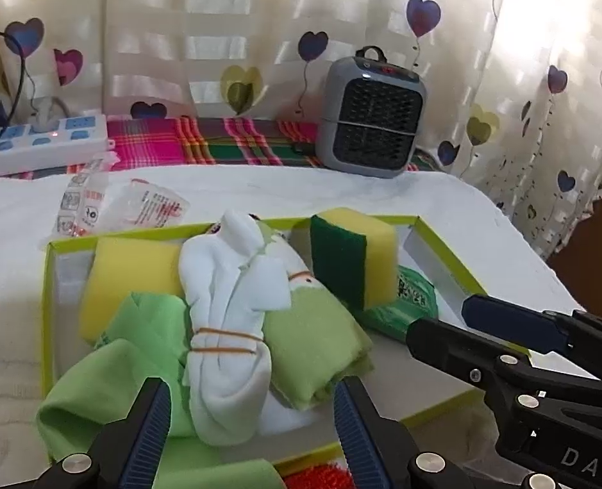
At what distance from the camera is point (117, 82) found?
1.337 ft

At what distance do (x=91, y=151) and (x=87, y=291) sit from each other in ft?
0.775

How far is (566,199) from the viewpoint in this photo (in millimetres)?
775

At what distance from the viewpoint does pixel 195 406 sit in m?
0.156

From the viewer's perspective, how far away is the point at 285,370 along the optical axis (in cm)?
17.9

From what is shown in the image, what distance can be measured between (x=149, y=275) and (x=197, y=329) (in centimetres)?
4.0

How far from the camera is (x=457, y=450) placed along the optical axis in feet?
0.648

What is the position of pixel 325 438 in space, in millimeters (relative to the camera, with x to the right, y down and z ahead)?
(15, 98, 185)

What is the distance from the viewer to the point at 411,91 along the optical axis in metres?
0.400

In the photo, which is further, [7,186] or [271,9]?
[271,9]

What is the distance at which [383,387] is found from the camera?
218mm

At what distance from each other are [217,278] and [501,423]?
0.131 m

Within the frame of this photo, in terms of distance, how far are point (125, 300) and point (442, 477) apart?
5.93 inches

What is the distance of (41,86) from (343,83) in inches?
13.27

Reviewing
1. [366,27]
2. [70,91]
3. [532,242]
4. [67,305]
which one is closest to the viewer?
[67,305]

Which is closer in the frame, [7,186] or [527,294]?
[7,186]

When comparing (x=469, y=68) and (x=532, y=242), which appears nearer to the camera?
(x=469, y=68)

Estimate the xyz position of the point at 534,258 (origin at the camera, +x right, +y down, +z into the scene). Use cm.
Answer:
(28.0, 1.0, 41.3)

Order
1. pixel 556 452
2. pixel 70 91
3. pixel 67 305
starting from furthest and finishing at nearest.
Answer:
pixel 70 91 → pixel 67 305 → pixel 556 452

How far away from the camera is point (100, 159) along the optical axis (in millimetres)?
256

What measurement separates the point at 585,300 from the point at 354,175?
867mm

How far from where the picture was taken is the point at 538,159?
817mm

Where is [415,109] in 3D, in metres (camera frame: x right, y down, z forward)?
(0.130, -0.151, 0.413)
